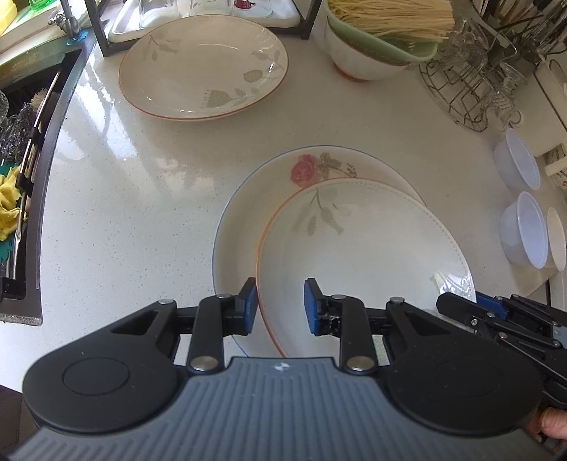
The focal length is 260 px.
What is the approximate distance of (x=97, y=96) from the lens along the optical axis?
9.05 inches

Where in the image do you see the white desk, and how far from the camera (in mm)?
(124, 199), 210 mm

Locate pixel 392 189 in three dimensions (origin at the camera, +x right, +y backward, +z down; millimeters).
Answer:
(89, -207, -27)

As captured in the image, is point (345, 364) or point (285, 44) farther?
point (285, 44)

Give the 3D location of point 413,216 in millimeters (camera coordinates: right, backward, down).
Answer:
(110, -209, -5)

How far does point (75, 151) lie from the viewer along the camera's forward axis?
20.9 centimetres

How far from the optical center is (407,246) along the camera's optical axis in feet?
0.703

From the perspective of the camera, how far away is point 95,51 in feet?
0.808

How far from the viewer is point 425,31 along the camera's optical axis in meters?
0.204

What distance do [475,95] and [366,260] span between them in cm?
45.3

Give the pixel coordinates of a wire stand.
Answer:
(471,89)

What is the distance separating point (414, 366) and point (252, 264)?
0.499ft

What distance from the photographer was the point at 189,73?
25.8cm

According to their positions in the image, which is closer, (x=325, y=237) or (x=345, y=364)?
(x=345, y=364)

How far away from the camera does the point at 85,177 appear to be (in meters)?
0.205

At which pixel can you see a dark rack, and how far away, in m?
[103, 39], 0.217 m

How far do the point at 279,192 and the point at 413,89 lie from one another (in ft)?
0.950

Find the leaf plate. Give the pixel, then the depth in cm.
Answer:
(361, 248), 21.7 cm

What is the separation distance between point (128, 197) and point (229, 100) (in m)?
0.141

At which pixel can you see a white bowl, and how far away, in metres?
(358, 60), 0.246 metres

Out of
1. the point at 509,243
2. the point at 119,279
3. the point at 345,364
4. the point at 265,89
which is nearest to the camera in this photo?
the point at 345,364

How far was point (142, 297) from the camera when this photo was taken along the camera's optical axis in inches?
7.53

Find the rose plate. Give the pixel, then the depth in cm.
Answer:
(241, 227), 19.5 cm
